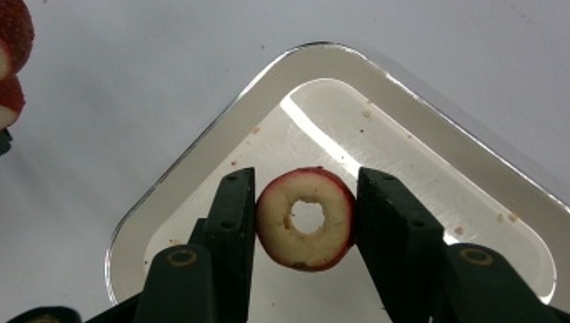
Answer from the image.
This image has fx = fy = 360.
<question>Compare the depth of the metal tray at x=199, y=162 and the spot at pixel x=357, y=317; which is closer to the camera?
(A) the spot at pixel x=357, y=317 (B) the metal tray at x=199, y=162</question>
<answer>A</answer>
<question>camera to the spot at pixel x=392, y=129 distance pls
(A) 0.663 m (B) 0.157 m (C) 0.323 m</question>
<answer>B</answer>
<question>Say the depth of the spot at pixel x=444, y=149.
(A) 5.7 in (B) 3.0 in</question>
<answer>A</answer>
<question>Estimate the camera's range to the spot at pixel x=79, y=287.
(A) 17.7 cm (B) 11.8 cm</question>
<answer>A</answer>
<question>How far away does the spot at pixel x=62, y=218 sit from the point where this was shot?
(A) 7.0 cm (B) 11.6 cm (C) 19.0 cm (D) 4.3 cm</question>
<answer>C</answer>
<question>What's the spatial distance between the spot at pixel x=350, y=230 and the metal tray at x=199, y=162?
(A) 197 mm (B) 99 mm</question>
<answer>B</answer>
